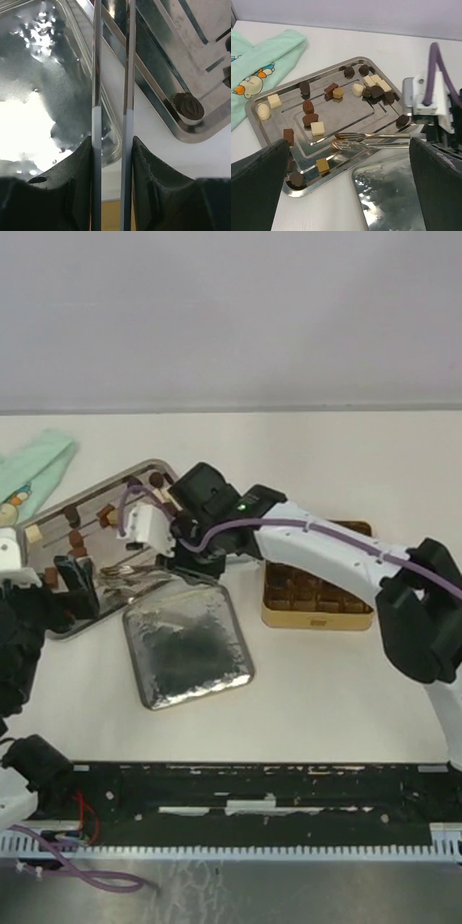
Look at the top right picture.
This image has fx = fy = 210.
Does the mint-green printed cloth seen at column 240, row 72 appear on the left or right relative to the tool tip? left
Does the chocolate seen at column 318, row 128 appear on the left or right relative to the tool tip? left
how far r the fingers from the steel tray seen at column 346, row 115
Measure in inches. 13.3 inches
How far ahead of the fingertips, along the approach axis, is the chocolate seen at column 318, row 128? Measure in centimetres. 18.3 centimetres
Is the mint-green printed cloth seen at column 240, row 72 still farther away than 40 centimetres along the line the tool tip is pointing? no
